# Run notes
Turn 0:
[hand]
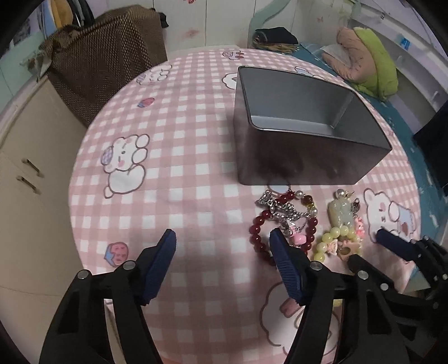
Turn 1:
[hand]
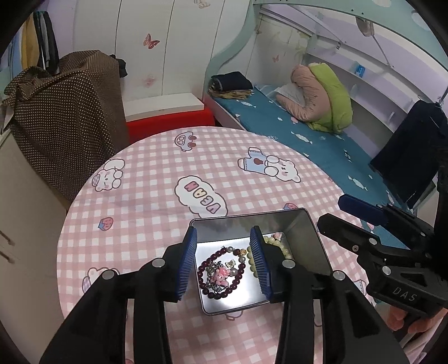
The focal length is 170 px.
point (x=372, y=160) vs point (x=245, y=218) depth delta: 87.3 centimeters
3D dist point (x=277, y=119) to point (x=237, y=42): 81.1 centimeters
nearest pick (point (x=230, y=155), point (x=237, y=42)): point (x=230, y=155)
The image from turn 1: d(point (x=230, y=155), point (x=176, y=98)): 117.4 centimeters
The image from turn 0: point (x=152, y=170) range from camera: 15.9 centimeters
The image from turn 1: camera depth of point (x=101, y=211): 21.8 centimeters
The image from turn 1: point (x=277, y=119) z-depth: 120.4 centimeters
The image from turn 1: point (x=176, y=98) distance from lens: 124.0 centimeters
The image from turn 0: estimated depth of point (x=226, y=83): 23.5 centimeters
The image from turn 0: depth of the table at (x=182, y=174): 15.8 centimeters
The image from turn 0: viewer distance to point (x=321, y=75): 29.0 centimeters
